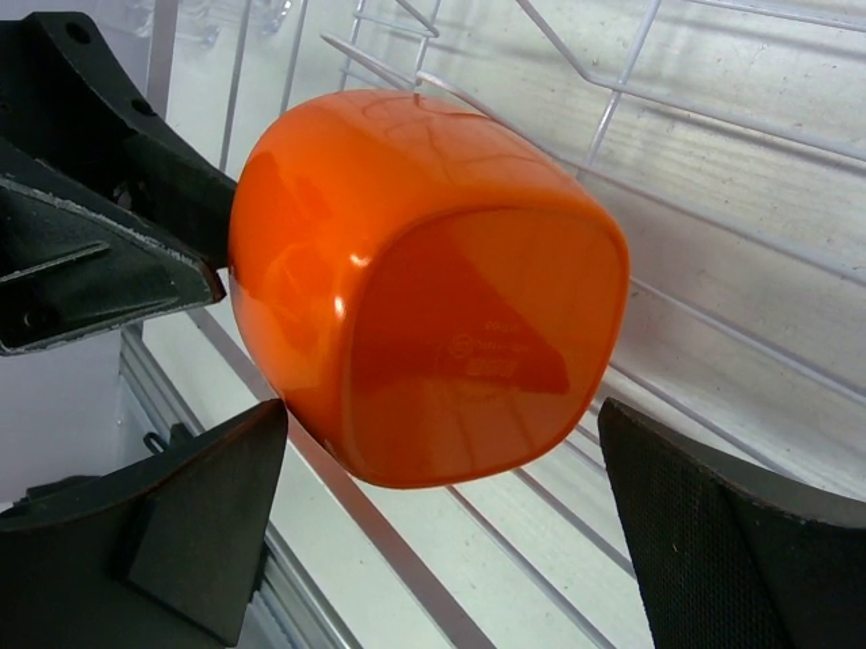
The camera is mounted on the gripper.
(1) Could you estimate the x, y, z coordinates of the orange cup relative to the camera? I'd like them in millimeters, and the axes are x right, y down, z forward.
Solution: [-3, -11, 112]
